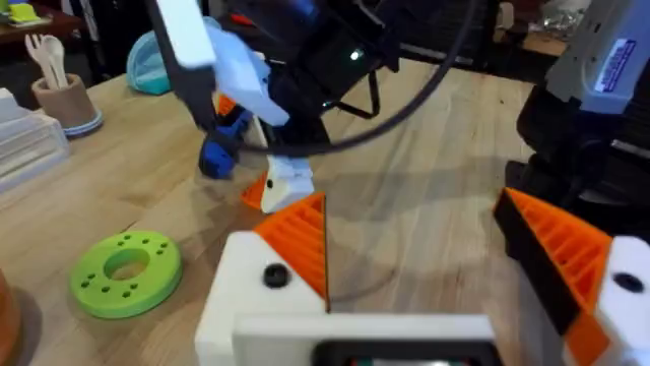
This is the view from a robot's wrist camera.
Query: Give the 3D distance separating the point at [69, 308] and the screwdriver at [218, 153]. I need it in metres. Round it.
Result: 0.22 m
Query: Which sits in front relative to the camera, the point at [431, 57] or the screwdriver at [218, 153]?
Result: the screwdriver at [218, 153]
Query: The point at [400, 311] is how far from the point at [410, 242], in metres? Round it.
Result: 0.09 m
Query: Say how far the point at [232, 176] is from the point at [414, 115]. I need it in metres. Round it.
Result: 0.35 m
Query: Looking at this photo, what's the depth of the point at [358, 55], in metres? Round it.
Result: 0.30 m
Query: Judging from the image, how far is the point at [358, 55] from the point at [431, 57], in metres? Round it.
Result: 1.56 m
